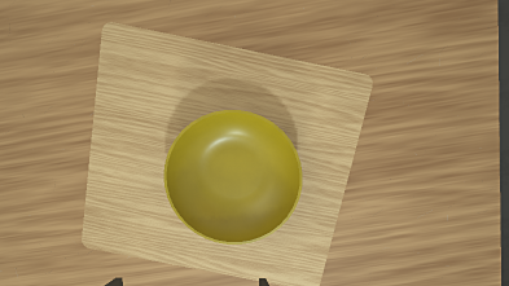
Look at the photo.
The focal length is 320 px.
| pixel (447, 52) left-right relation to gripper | Right. |
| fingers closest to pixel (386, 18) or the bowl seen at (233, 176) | The bowl. |
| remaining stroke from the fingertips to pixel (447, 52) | 21.8 centimeters. |
